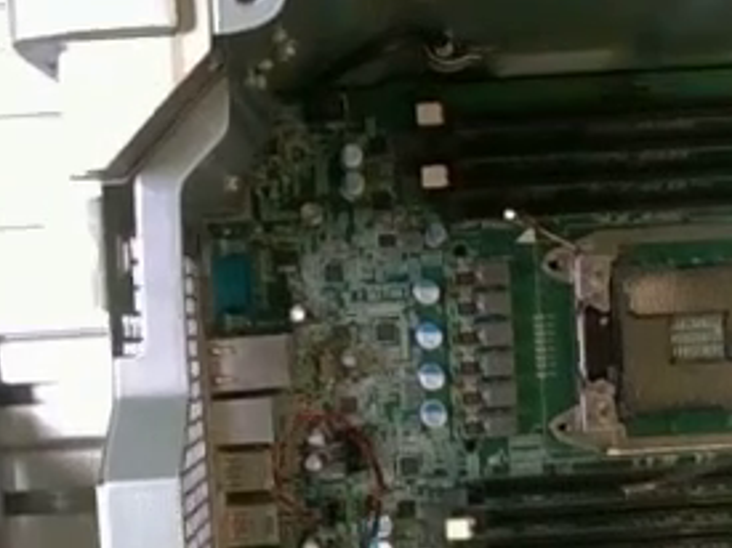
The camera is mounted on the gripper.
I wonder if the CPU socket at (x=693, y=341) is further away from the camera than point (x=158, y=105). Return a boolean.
True
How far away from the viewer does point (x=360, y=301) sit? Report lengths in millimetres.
Roughly 361 mm.
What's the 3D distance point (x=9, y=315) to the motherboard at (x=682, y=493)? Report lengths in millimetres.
Roughly 247 mm.
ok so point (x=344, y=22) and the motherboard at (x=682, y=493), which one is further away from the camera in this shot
The motherboard at (x=682, y=493).
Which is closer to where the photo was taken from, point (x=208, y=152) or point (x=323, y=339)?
Point (x=208, y=152).
